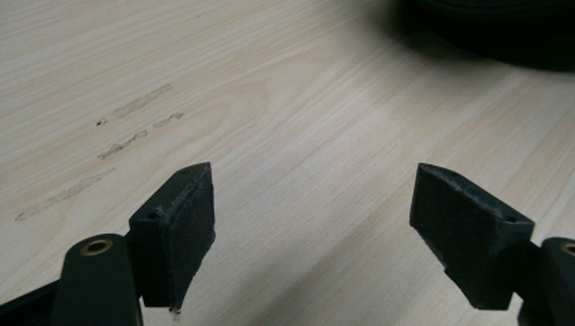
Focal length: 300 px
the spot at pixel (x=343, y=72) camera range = 21.0 centimeters
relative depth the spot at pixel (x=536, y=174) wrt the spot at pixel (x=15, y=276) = 3.5 centimeters
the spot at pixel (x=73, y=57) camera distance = 21.0 centimeters
